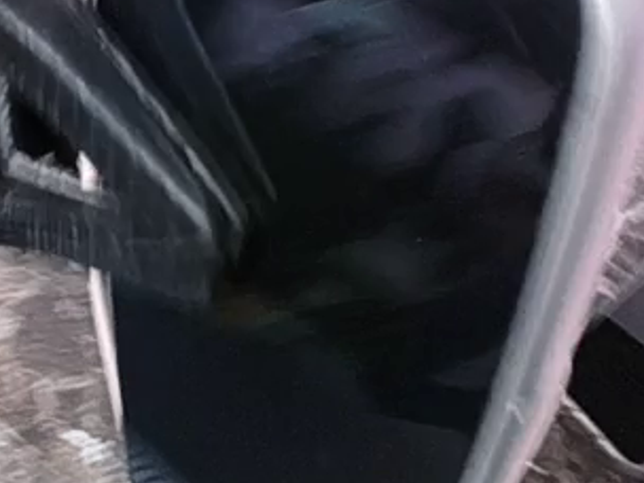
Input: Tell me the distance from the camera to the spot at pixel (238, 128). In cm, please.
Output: 8.9
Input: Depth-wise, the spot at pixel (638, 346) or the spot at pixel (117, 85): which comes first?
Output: spot at pixel (117, 85)
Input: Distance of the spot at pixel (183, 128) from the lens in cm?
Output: 9.1
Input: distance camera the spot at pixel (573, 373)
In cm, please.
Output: 31.1
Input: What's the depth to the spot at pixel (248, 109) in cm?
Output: 8.7
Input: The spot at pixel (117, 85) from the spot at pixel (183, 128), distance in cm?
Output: 1.0
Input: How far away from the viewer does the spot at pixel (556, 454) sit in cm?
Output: 30.1
